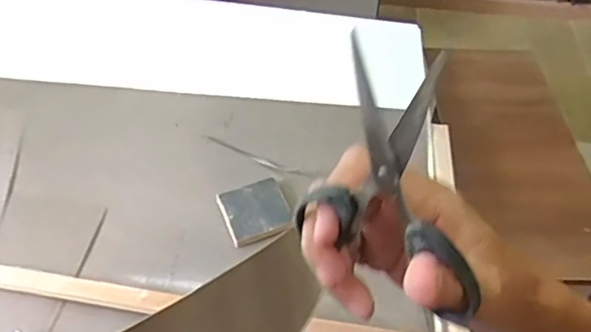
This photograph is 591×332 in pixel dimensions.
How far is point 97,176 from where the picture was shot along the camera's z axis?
113.4 centimetres

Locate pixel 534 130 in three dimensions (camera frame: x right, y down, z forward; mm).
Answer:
(541, -81, 1295)

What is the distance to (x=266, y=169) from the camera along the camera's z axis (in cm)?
114.1

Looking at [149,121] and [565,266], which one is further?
[149,121]

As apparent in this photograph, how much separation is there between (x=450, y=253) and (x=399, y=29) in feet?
4.579

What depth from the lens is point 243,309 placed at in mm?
309

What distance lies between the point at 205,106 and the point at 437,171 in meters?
0.516

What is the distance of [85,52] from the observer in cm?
150.8

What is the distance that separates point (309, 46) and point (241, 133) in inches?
17.72

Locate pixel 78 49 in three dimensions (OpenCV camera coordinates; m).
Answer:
(-0.560, -0.301, 1.499)

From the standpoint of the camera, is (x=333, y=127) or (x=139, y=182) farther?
(x=333, y=127)

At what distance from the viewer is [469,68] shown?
1423 mm

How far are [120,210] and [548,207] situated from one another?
0.850m

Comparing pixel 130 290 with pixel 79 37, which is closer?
pixel 130 290

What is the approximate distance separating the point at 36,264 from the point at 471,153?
2.936 ft

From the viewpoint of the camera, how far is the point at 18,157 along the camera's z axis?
1.154m

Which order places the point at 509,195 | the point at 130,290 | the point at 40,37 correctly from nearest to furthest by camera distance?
the point at 130,290
the point at 509,195
the point at 40,37

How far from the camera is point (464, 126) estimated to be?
1295mm

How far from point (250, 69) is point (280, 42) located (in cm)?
11.4

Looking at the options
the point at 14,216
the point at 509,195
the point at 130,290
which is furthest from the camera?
the point at 509,195

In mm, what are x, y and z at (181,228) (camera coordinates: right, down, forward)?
(-213, 118, 1069)

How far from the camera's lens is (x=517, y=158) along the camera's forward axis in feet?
4.109

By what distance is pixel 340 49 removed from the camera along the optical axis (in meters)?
1.524
